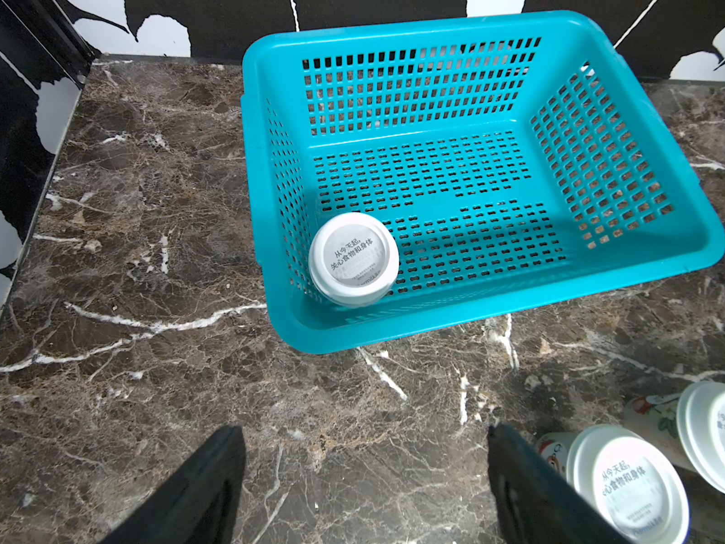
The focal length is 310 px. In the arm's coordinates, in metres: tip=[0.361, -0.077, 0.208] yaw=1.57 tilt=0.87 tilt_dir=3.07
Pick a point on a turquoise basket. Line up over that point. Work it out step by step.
Turquoise basket: pixel (408, 85)
Where the gripper would land: (349, 414)
Offset right in the picture ≈ 0.057 m
Offset up in the picture ≈ 0.303 m
Picture right, in the arm's axes = (cos(yaw), sin(yaw)) = (cos(1.57), sin(1.57)) = (0.001, 1.000)
Picture up, in the arm's axes = (-sin(yaw), cos(yaw)) = (-1.000, 0.001)
Move = offset right × picture right + offset up × picture up = 0.057 × (0.001, 1.000) + 0.303 × (-1.000, 0.001) = (-0.303, 0.057) m
Goal = tip + move = (0.361, -0.077) + (-0.303, 0.057) = (0.058, -0.020) m
Length of the move = √((-0.303)² + 0.057²) = 0.308 m
Lined up to begin with (within 0.02 m)? 0.308 ≥ 0.02, so no
